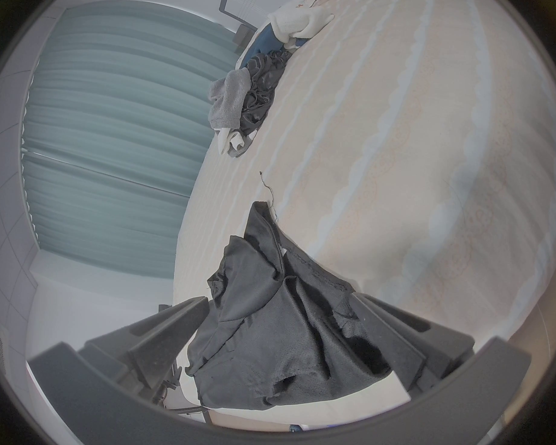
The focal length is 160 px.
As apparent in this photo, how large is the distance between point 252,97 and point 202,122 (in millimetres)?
1337

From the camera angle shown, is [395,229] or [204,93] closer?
[395,229]

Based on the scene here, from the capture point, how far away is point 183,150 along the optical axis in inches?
51.80

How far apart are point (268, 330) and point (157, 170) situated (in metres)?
1.81

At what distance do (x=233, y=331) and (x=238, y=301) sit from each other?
67 mm

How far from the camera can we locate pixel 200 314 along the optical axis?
0.266 feet

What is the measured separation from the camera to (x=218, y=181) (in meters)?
0.50

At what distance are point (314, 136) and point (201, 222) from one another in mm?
559

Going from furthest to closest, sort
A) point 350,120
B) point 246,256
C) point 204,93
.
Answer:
point 204,93
point 246,256
point 350,120

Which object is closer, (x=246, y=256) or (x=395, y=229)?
(x=395, y=229)

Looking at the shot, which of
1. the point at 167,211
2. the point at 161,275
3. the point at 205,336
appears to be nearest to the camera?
the point at 205,336

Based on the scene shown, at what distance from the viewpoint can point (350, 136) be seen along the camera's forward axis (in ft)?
0.44

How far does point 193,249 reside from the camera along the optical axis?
0.62 metres

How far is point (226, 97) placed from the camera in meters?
0.27

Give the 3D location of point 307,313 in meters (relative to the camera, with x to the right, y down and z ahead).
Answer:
(0.026, 0.078, 0.122)

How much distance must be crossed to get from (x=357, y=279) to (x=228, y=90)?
401 millimetres

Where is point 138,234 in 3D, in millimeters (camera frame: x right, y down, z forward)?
(-1780, 156, 1569)

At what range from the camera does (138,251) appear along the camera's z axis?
66.25 inches

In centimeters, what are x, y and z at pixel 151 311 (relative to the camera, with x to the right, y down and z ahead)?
(-184.7, 131.0, 171.2)

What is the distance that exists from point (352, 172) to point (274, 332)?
178 millimetres

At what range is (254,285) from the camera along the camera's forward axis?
190mm

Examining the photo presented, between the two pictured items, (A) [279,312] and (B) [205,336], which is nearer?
(A) [279,312]

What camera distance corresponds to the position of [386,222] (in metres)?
0.10
